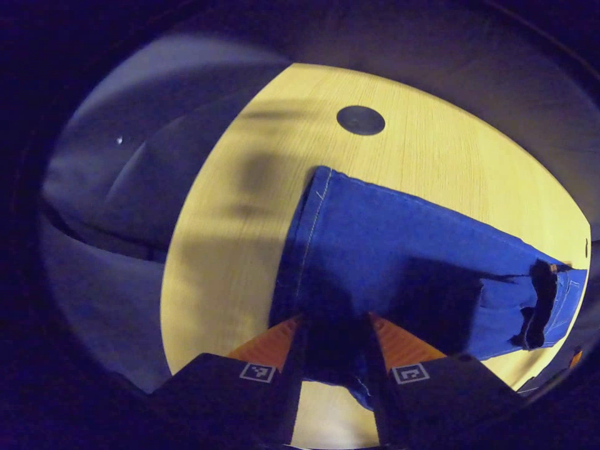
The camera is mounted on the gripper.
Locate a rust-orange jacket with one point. Rust-orange jacket not found
depth from camera for the round dark cap Approximately 0.187 meters
